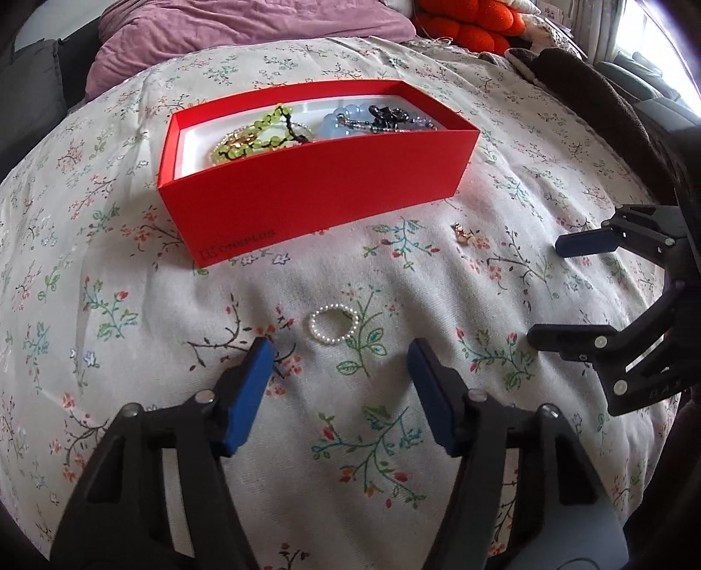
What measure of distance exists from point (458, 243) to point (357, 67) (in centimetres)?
31.2

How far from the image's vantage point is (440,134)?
125 mm

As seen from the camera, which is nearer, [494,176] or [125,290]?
[125,290]

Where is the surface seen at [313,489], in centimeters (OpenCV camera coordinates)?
(-1.0, 8.2, 8.0)

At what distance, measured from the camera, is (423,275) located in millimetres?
135

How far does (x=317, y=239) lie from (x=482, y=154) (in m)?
0.184

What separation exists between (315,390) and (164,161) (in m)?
0.123

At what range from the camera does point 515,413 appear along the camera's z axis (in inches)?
2.52

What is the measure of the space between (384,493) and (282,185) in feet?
0.453

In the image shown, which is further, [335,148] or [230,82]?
[230,82]

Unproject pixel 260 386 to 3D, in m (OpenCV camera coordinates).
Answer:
(-0.029, 0.042, 0.092)

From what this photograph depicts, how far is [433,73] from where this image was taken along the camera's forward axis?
1.040 ft

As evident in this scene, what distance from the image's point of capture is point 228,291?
0.125 m

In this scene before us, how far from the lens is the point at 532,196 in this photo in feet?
0.621

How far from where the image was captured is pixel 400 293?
12.9 centimetres

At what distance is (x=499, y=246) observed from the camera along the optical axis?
0.148 meters

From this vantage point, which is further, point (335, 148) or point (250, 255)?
point (250, 255)
